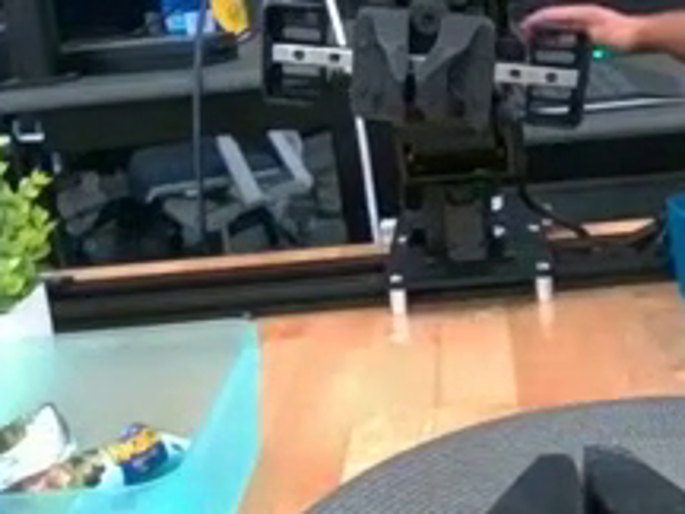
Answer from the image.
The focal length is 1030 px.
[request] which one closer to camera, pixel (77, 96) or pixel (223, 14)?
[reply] pixel (77, 96)
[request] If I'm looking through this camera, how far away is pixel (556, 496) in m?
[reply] around 0.089 meters
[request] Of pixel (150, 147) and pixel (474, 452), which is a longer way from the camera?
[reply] pixel (150, 147)
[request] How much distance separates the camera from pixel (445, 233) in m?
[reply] around 0.776 meters
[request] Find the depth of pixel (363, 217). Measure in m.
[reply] around 1.108 meters
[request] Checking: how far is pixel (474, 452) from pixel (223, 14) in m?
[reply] around 1.032 meters
